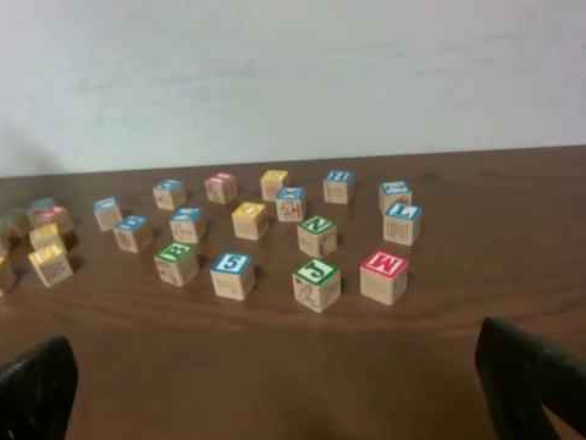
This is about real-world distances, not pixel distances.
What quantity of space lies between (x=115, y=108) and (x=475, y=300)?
571 mm

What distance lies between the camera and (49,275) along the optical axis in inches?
15.79

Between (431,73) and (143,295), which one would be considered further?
(431,73)

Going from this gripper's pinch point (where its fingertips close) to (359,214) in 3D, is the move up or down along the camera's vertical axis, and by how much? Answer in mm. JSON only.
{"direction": "up", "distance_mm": 41}

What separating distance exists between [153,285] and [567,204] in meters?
0.450

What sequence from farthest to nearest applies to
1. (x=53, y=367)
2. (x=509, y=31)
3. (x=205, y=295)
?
1. (x=509, y=31)
2. (x=205, y=295)
3. (x=53, y=367)

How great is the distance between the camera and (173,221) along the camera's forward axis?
1.443 feet

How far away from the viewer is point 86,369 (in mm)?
308

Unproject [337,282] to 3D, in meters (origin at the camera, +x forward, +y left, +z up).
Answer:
(0.346, -0.038, -0.054)

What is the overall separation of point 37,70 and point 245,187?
38.8 cm

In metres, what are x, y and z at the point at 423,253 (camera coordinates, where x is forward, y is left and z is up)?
(0.400, -0.127, -0.033)

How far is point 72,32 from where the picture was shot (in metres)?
0.558

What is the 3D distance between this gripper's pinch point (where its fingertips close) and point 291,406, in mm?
197

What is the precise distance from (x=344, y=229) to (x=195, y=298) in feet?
0.592

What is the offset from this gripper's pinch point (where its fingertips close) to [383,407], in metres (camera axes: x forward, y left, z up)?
(0.169, -0.066, -0.089)

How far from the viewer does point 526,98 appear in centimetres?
54.9

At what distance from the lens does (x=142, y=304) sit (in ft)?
1.208

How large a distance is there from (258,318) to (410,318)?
12.6 centimetres

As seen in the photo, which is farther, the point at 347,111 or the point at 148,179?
the point at 148,179

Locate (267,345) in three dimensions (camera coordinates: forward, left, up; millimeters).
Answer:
(316, 20, -100)

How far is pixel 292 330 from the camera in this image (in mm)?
327

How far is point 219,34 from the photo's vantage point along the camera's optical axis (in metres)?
0.543

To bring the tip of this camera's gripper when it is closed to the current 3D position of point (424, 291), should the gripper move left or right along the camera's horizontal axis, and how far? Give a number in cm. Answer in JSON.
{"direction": "right", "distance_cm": 12.1}

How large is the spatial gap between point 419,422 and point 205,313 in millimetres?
190

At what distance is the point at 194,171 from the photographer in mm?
629

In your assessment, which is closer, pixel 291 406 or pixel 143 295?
pixel 291 406

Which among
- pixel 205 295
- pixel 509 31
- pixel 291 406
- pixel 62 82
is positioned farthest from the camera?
pixel 62 82
